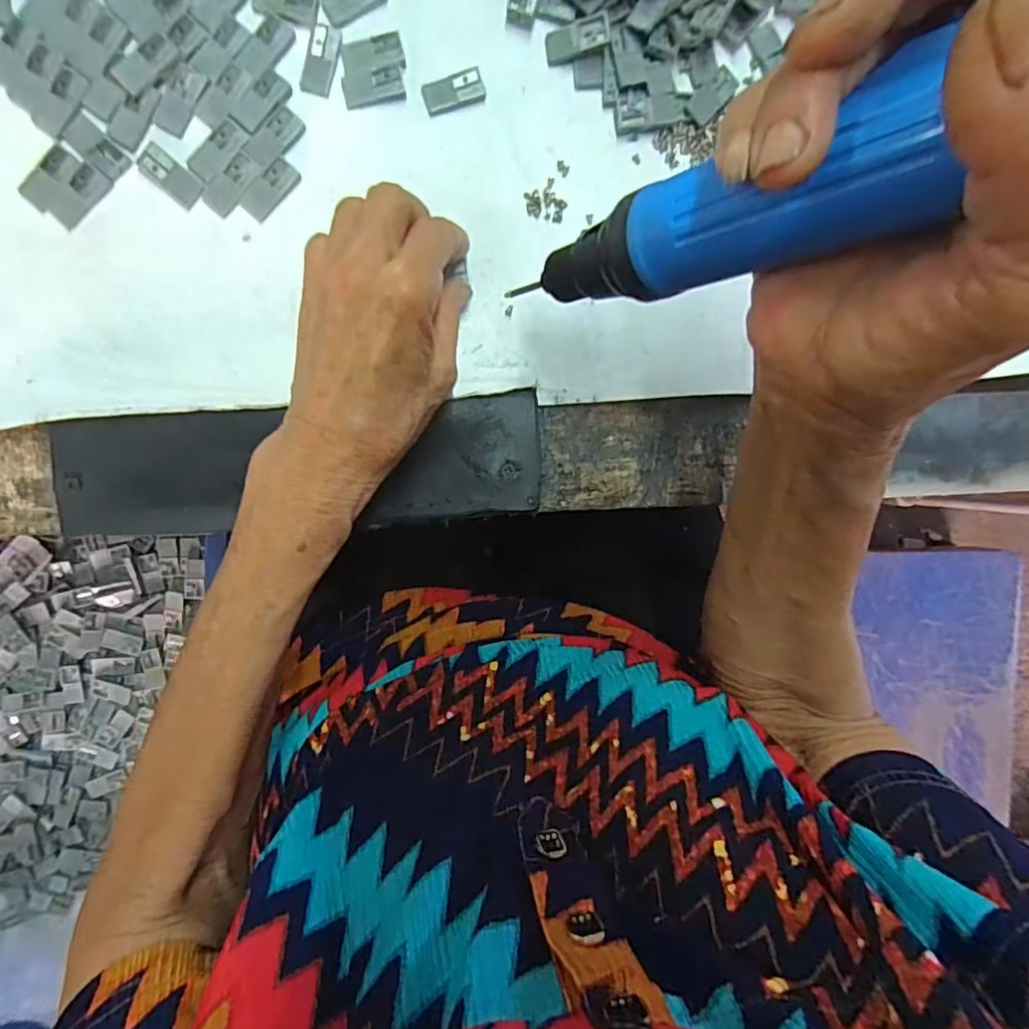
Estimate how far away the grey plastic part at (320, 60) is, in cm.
25.8
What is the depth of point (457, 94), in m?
0.264
